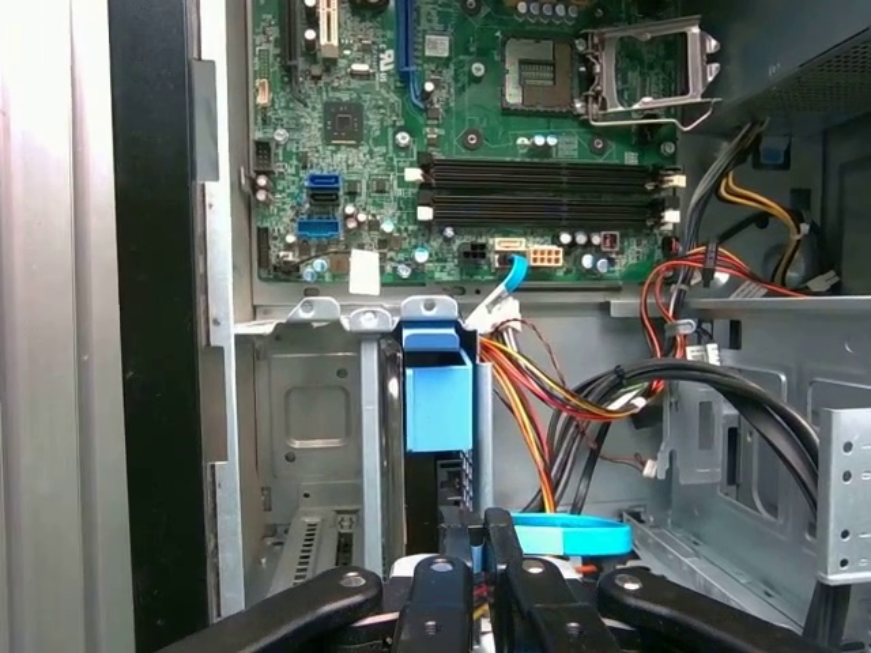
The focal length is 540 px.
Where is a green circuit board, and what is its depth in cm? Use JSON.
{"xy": [336, 112], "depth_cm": 29.9}
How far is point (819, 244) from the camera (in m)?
0.34
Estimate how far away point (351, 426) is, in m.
0.32
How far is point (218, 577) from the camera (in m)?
0.15
